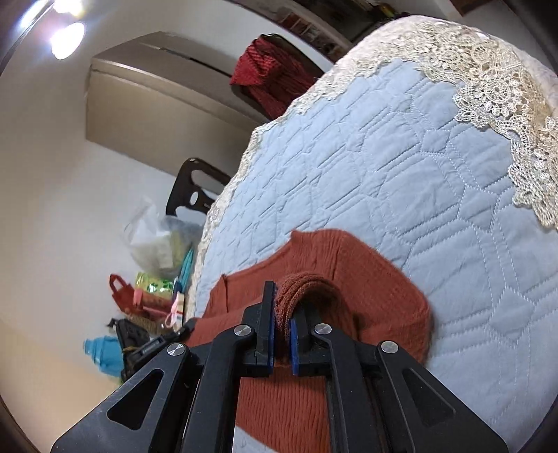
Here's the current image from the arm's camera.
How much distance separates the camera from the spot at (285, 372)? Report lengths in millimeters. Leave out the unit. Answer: 144
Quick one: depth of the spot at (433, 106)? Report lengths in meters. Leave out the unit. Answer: 0.109
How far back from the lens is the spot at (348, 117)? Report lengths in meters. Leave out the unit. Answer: 0.204
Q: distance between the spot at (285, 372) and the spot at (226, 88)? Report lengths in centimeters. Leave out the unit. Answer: 124.3
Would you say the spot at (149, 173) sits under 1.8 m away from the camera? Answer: Yes.
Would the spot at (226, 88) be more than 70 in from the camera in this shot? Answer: No.
